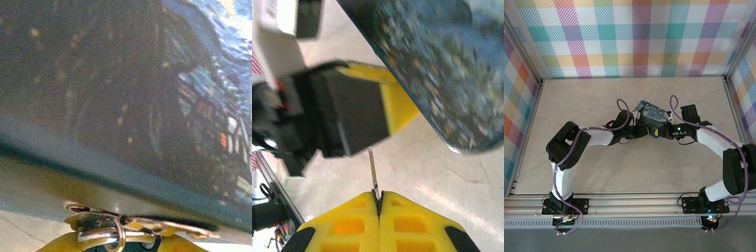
In this image, the depth of the padlock near x=108, y=232 is roughly 7 centimetres.
From where the picture was taken, pixel x=162, y=251 is about 8 centimetres away.
The camera sees pixel x=25, y=216 at a depth of 11 centimetres.
